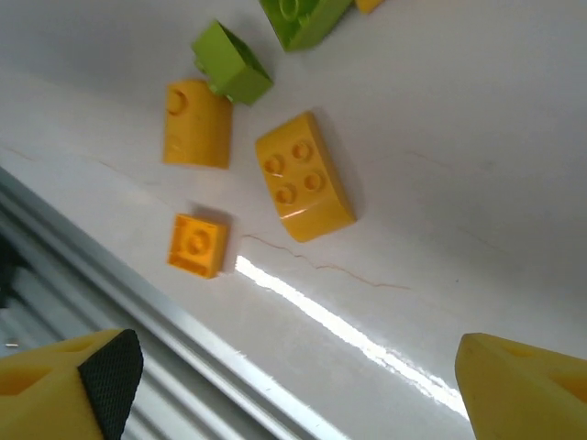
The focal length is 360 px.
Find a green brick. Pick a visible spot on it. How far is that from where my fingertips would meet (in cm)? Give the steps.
Where the fingertips would meet: at (296, 348), depth ≈ 9.4 cm
Green brick: at (237, 77), depth ≈ 17.7 cm
Ahead = object depth - fingertip depth = 17.7 - 9.4 = 8.3 cm
Right of the fingertips ≈ -2.8 cm
Down from the fingertips ≈ -10.4 cm
Total distance = √(ahead² + right² + down²) = √(8.3² + (-2.8)² + (-10.4)²) = 13.6 cm
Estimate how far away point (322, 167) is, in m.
0.169
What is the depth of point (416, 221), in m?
0.172
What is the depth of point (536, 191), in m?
0.152
